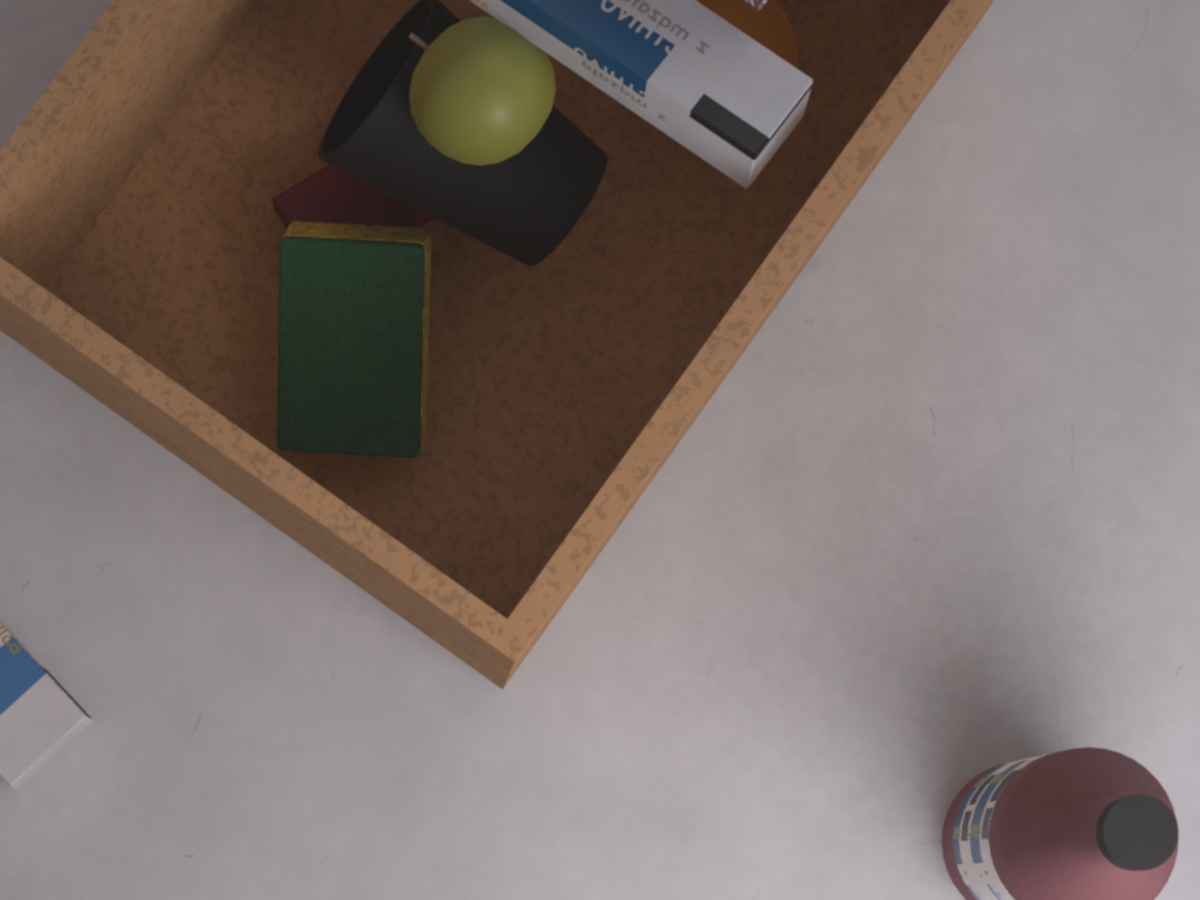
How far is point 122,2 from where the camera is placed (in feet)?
5.296

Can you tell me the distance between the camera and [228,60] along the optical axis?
183.4cm

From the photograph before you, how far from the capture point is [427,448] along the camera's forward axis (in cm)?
181.7

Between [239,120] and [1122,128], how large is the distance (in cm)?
42.6

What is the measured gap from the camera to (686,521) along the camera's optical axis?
182.2 cm

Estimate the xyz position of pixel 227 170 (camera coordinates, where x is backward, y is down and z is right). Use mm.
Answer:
(-1828, -133, -178)

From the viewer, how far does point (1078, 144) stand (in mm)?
1852

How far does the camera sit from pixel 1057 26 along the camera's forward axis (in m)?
1.858

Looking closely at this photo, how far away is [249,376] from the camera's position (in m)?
1.817

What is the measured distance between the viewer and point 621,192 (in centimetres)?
183.6

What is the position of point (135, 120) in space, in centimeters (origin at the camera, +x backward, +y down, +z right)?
(-175.3, -15.1, -21.3)

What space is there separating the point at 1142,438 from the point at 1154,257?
8.8 centimetres

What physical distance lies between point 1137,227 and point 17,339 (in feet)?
1.766

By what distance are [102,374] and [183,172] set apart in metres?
0.217

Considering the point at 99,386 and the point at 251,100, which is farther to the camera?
the point at 251,100
